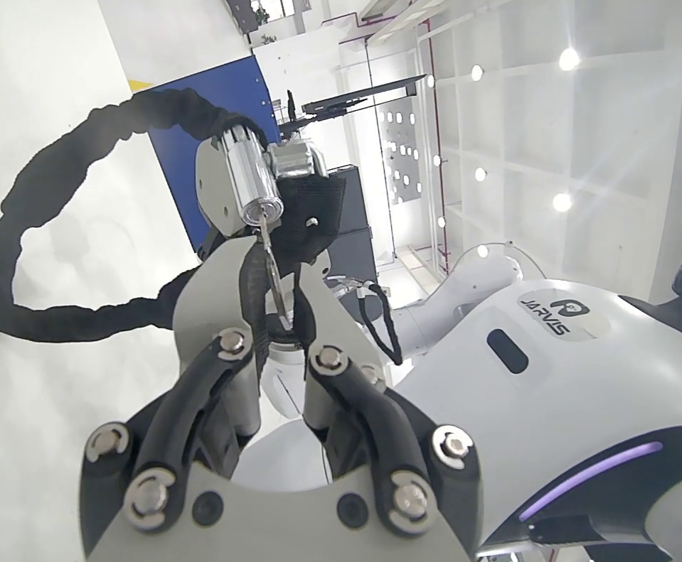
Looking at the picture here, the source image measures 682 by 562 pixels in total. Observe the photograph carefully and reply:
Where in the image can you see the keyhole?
(261, 217)

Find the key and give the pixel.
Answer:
(275, 276)

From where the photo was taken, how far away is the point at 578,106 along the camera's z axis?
4615mm

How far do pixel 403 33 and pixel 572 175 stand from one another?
15.033 ft

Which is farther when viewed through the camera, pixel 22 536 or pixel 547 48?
pixel 547 48

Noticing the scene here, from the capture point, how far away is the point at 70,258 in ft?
0.945

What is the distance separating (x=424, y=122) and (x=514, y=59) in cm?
199.1

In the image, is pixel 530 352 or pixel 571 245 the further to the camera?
pixel 571 245

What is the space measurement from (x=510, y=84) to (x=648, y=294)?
3.463m

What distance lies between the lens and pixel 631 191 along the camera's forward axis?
14.243 feet

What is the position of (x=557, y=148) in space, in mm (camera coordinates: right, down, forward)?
(2994, -1833, 5045)

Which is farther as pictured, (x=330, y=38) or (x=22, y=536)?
(x=330, y=38)

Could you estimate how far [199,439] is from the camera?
0.227 ft

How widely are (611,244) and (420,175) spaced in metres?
3.521

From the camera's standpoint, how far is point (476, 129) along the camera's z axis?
6304 mm

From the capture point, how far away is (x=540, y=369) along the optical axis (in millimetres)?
375

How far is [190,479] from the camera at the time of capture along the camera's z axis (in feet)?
0.200

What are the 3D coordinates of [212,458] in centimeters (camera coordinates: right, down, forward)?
(-2.9, 4.1, 7.5)

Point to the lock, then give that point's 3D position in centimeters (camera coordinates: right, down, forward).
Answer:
(252, 183), at (-3.6, -4.0, 13.4)

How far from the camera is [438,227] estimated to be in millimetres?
7626
